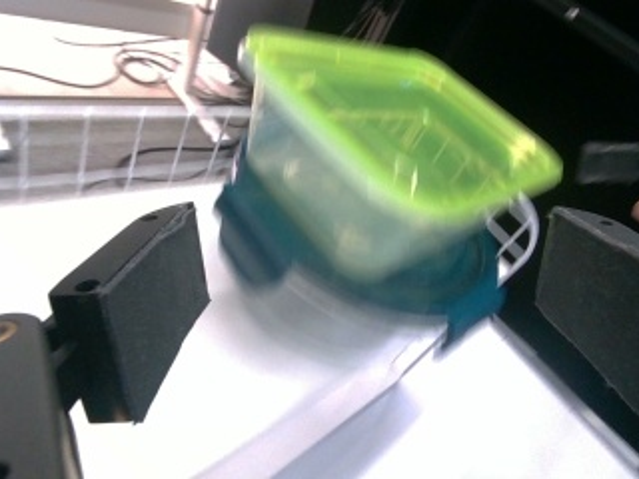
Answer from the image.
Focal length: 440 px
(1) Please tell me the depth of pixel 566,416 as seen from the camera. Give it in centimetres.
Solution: 56.4 centimetres.
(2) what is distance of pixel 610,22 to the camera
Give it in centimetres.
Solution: 104.3 centimetres.
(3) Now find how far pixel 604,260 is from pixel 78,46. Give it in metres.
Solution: 1.941 metres.
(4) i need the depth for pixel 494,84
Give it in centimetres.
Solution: 125.3 centimetres.
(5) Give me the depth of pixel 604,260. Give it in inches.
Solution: 3.3 inches.
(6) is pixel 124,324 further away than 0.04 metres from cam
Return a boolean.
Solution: True
